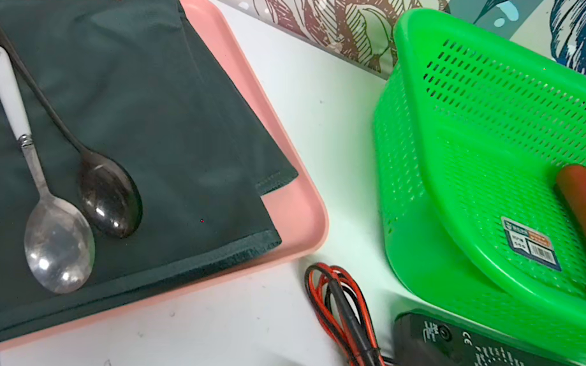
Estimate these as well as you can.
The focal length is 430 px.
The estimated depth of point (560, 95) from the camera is 474 mm.
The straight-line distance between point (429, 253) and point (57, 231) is 239 mm.
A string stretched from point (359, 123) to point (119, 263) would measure 277 mm.
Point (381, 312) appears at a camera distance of 336 mm.
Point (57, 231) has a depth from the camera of 228 mm.
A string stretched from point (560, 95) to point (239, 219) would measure 357 mm.
